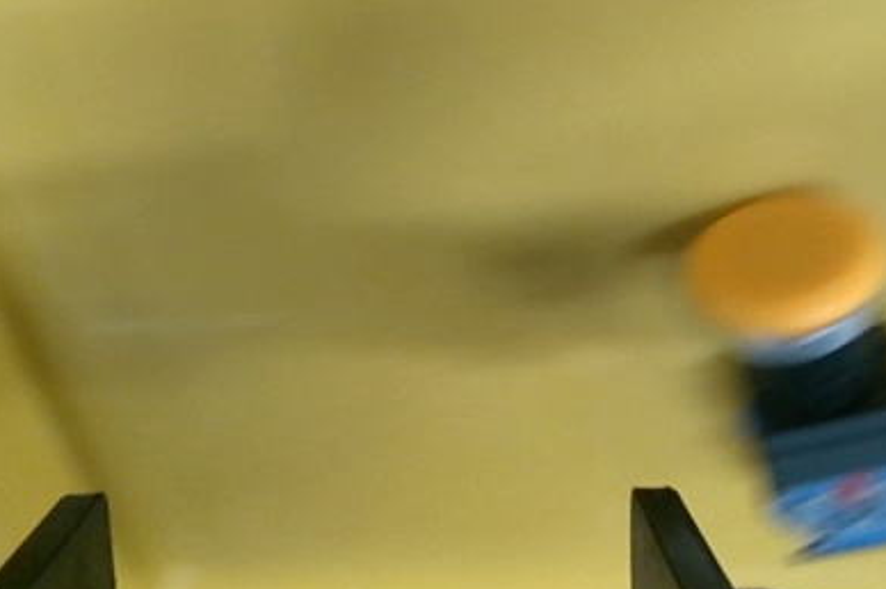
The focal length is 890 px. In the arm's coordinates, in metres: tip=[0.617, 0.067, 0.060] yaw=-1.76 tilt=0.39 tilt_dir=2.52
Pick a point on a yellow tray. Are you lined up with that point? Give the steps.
Yellow tray: pixel (382, 90)
Where the gripper would land: (425, 310)
Offset right in the picture ~ -0.009 m
Offset up in the picture ~ 0.058 m
Picture right, in the arm's axes = (cos(yaw), sin(yaw)) = (cos(-1.76), sin(-1.76)) = (-0.188, -0.982)
Picture up, in the arm's axes = (-sin(yaw), cos(yaw)) = (0.982, -0.188)
Move = offset right * picture right + offset up * picture up = -0.009 * (-0.188, -0.982) + 0.058 * (0.982, -0.188) = (0.059, -0.002) m
Target = tip + move = (0.617, 0.067) + (0.059, -0.002) = (0.676, 0.065) m
Length of the move = sqrt(0.059**2 + (-0.002)**2) = 0.059 m
Lined up (within 0.02 m)? 0.059 >= 0.02, so no
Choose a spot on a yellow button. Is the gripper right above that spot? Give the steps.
Yellow button: pixel (807, 329)
Where the gripper would land: (425, 310)
Offset right in the picture ~ 0.080 m
Offset up in the picture ~ 0.022 m, after correcting for the viewing angle (in raw pixels, the point is below the landing spot)
Picture right, in the arm's axes = (cos(yaw), sin(yaw)) = (cos(-1.76), sin(-1.76)) = (-0.188, -0.982)
Picture up, in the arm's axes = (-sin(yaw), cos(yaw)) = (0.982, -0.188)
Move = offset right * picture right + offset up * picture up = 0.080 * (-0.188, -0.982) + 0.022 * (0.982, -0.188) = (0.007, -0.083) m
Target = tip + move = (0.617, 0.067) + (0.007, -0.083) = (0.624, -0.016) m
Length of the move = sqrt(0.007**2 + (-0.083)**2) = 0.083 m
Lined up (within 0.02 m)? 0.083 >= 0.02, so no
